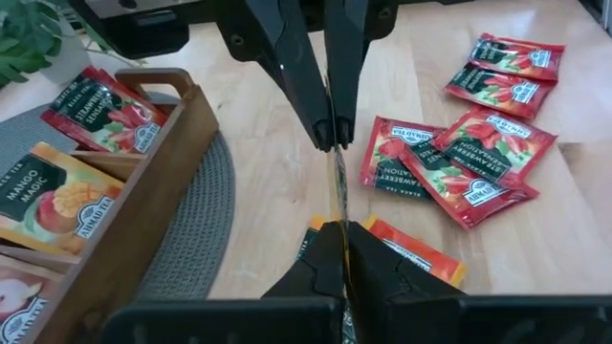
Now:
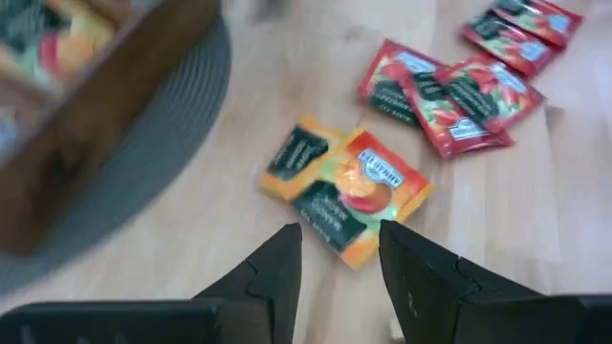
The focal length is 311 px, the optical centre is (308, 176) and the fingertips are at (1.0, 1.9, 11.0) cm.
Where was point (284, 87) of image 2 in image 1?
[288, 191]
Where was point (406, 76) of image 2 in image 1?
[406, 150]
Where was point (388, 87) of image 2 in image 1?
[390, 166]
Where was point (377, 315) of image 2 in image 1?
out of view
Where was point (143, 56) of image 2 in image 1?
[152, 199]
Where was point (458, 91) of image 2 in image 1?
[461, 153]
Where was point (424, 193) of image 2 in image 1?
[458, 274]
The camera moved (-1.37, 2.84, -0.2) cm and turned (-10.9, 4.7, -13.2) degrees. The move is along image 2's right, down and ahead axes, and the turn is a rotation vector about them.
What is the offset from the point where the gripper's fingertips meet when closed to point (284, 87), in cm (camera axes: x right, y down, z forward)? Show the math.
Same point in image 1: (288, 191)
Lens distortion: small
Corrected for the turn = (288, 191) rotated by (10.9, -4.7, 13.2) degrees = (266, 124)
Parallax in y = 124 − 87 = 37 px
Pixels from centre = 124 − 176 = -52 px
Depth = (focal length × move down − pixels from centre × move ahead) ÷ parallax = (311 × 2.84 − (-52) × (-0.2)) ÷ 37 = (883.24 − 10.4) ÷ 37 = 872.84 ÷ 37 = 23.6 cm
Right of the camera = (x − centre x) × depth ÷ focal length = (284 − 308) × 23.6 ÷ 311 = -1.8 cm
Down from the camera = (y − centre y) × depth ÷ focal length = (87 − 176) × 23.6 ÷ 311 = -6.8 cm
From the fingertips = (right, down, depth) − fingertips = (-1.8, -6.8, 23.6) − (1.0, 1.9, 11.0) = (-2.8, -8.7, 12.6) cm
If I closed now, would that point be between the fingertips? no
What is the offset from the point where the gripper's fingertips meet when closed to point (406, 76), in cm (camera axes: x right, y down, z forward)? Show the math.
Same point in image 1: (406, 150)
Lens distortion: small
Corrected for the turn = (406, 150) rotated by (10.9, -4.7, 13.2) degrees = (391, 111)
Parallax in y = 111 − 76 = 35 px
Pixels from centre = 111 − 176 = -65 px
Depth = (focal length × move down − pixels from centre × move ahead) ÷ parallax = (311 × 2.84 − (-65) × (-0.2)) ÷ 35 = (883.24 − 13) ÷ 35 = 870.24 ÷ 35 = 24.9 cm
Right of the camera = (x − centre x) × depth ÷ focal length = (406 − 308) × 24.9 ÷ 311 = 7.8 cm
Down from the camera = (y − centre y) × depth ÷ focal length = (76 − 176) × 24.9 ÷ 311 = -8.0 cm
From the fingertips = (right, down, depth) − fingertips = (7.8, -8.0, 24.9) − (1.0, 1.9, 11.0) = (6.8, -9.9, 13.9) cm
If I closed now, would that point be between the fingertips? no
